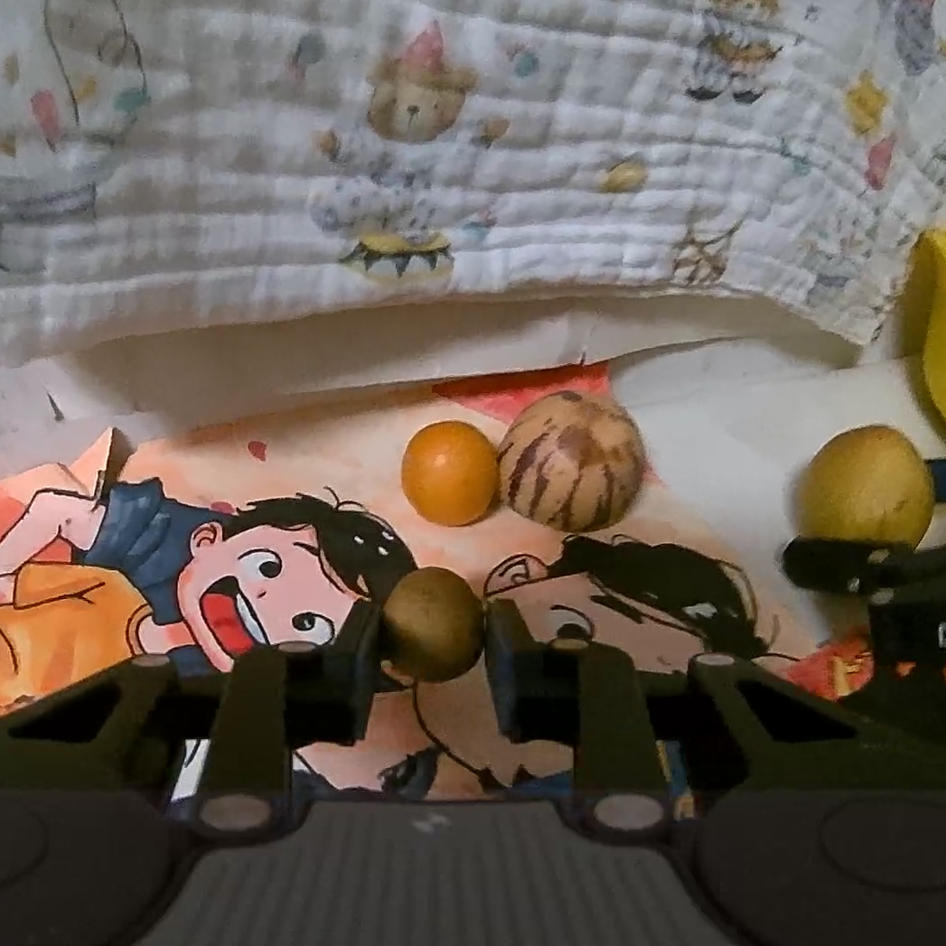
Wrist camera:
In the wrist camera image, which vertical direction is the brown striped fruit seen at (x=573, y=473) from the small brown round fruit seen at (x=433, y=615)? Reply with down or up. up
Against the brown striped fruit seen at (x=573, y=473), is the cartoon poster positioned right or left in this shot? left
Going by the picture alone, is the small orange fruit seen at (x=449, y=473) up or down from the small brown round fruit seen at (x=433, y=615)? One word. up
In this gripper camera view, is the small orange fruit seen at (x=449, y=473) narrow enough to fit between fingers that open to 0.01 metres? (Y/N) N
